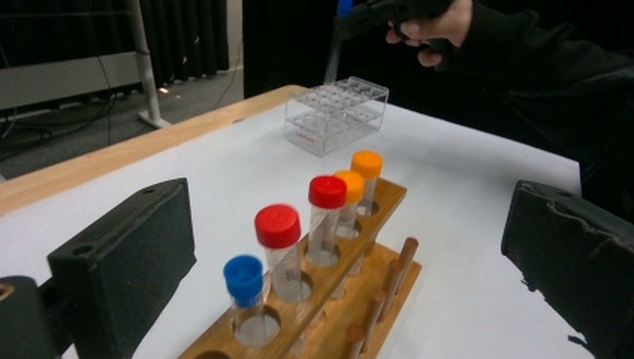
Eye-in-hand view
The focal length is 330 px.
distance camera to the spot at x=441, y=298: 284 millimeters.
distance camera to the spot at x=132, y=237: 63 millimeters.
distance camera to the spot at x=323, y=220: 179 millimeters.
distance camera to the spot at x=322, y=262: 192 millimeters.
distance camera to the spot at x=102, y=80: 1554 millimeters.
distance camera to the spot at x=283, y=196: 384 millimeters.
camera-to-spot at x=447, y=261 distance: 323 millimeters.
